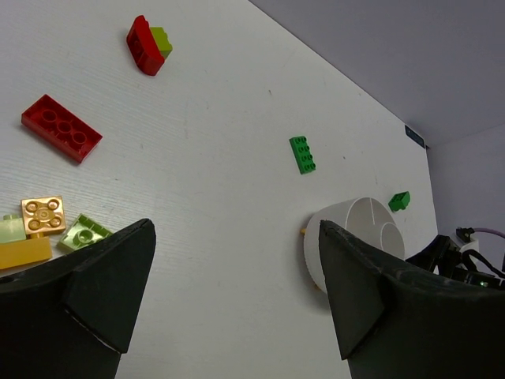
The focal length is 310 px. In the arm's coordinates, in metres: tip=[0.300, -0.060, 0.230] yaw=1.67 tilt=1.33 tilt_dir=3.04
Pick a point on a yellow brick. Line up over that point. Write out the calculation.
Yellow brick: pixel (18, 253)
Where the gripper would land: (107, 270)
Offset right in the picture ≈ -0.078 m
Offset up in the picture ≈ 0.005 m
Picture right, in the arm's axes = (cos(yaw), sin(yaw)) = (cos(1.67), sin(1.67)) = (-0.099, 0.995)
Picture up, in the arm's axes = (-sin(yaw), cos(yaw)) = (-0.995, -0.099)
Move = offset right × picture right + offset up × picture up = -0.078 × (-0.099, 0.995) + 0.005 × (-0.995, -0.099) = (0.003, -0.078) m
New position = tip + move = (0.300, -0.060) + (0.003, -0.078) = (0.303, -0.138) m
Distance to move = √(0.003² + (-0.078)²) = 0.078 m
Lined up already (within 0.02 m)? 0.078 ≥ 0.02, so no
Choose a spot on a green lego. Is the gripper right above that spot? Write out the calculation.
Green lego: pixel (301, 148)
Where the gripper would land: (107, 270)
Offset right in the picture ≈ 0.273 m
Offset up in the picture ≈ 0.223 m
Picture right, in the arm's axes = (cos(yaw), sin(yaw)) = (cos(1.67), sin(1.67)) = (-0.099, 0.995)
Picture up, in the arm's axes = (-sin(yaw), cos(yaw)) = (-0.995, -0.099)
Move = offset right × picture right + offset up × picture up = 0.273 × (-0.099, 0.995) + 0.223 × (-0.995, -0.099) = (-0.249, 0.250) m
New position = tip + move = (0.300, -0.060) + (-0.249, 0.250) = (0.051, 0.190) m
Distance to move = √((-0.249)² + 0.250²) = 0.353 m
Lined up (within 0.02 m)? 0.353 ≥ 0.02, so no
